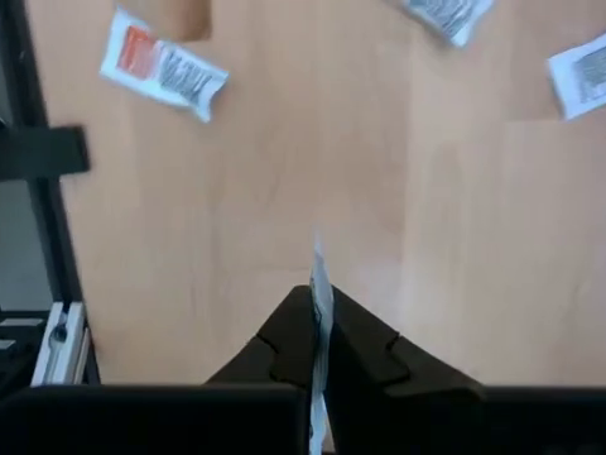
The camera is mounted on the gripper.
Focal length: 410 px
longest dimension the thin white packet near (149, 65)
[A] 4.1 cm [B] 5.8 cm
[B]
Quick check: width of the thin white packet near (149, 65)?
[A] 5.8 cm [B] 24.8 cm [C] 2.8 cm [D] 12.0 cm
[C]
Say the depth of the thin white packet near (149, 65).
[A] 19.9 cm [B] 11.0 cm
[A]
